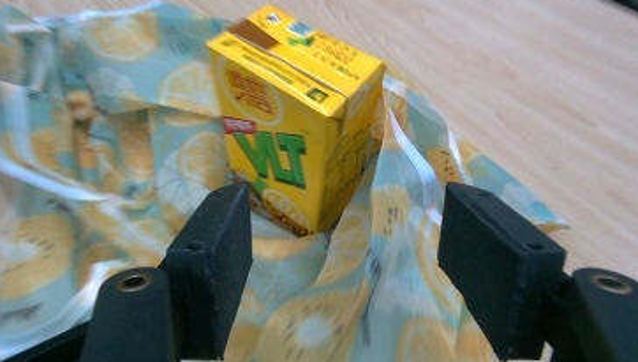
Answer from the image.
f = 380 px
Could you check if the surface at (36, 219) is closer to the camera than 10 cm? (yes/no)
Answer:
no
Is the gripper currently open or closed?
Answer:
The gripper is open.
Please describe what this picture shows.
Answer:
Two dark gripper fingers are positioned before a yellow drink carton that rests on crumpled, fruit-patterned material atop a light wood-look surface.
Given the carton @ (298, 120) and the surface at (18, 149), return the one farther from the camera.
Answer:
the surface at (18, 149)
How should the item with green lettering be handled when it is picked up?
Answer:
Grip its sides gently, without squeezing.
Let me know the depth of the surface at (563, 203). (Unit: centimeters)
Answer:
about 24.9 cm
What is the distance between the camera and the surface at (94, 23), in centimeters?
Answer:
about 23.1 cm
